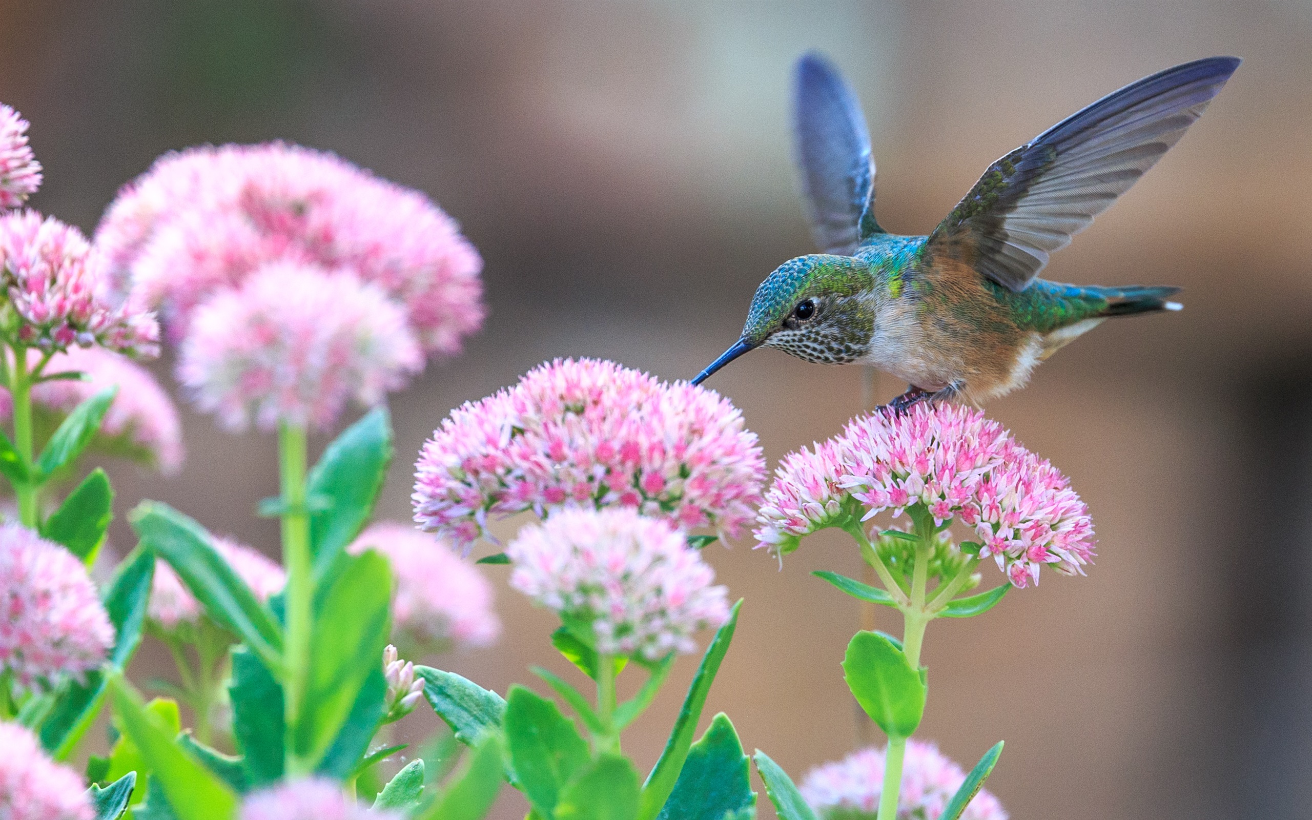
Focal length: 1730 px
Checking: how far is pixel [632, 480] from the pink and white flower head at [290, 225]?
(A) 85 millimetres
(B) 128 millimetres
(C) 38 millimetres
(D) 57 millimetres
(D)
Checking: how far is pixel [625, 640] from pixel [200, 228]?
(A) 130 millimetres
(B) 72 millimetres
(B)
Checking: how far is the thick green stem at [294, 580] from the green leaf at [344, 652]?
11 millimetres
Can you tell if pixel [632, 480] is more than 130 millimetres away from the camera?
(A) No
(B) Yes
(B)
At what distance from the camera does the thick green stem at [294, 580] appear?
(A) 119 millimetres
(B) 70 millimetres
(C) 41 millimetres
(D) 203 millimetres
(D)
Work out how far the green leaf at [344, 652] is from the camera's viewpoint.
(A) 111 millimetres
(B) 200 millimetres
(B)
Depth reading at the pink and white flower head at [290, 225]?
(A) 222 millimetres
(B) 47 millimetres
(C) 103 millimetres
(A)
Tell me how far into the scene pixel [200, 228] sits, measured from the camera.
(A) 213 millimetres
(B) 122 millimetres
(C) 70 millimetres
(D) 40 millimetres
(A)
